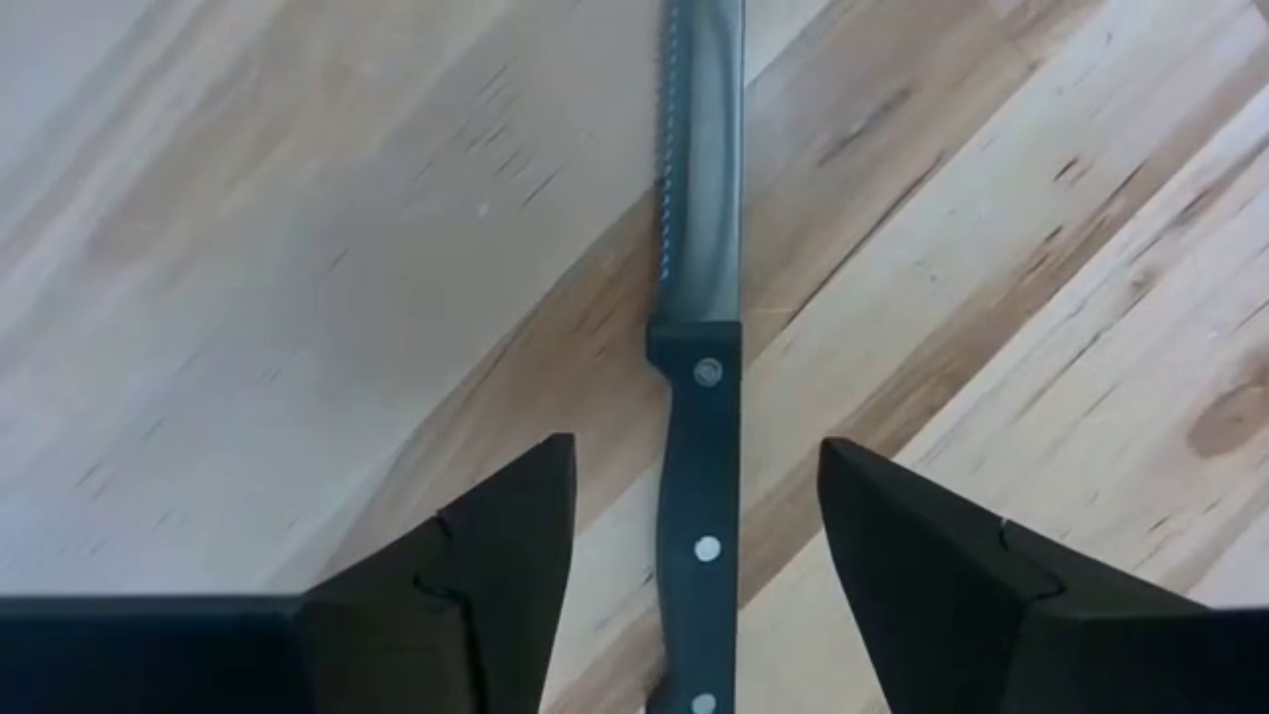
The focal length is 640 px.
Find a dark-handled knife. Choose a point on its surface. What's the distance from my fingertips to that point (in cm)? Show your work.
Where the fingertips would meet: pixel (698, 476), depth ≈ 11.0 cm
Dark-handled knife: pixel (694, 326), depth ≈ 13.8 cm
Ahead = object depth - fingertip depth = 13.8 - 11.0 = 2.8 cm
Right of the fingertips ≈ 0.2 cm
Down from the fingertips ≈ -2.7 cm
Total distance = √(ahead² + right² + down²) = √(2.8² + 0.2² + (-2.7)²) = 3.9 cm
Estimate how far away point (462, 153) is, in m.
0.13
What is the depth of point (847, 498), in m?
0.09
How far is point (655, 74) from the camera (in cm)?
13.5
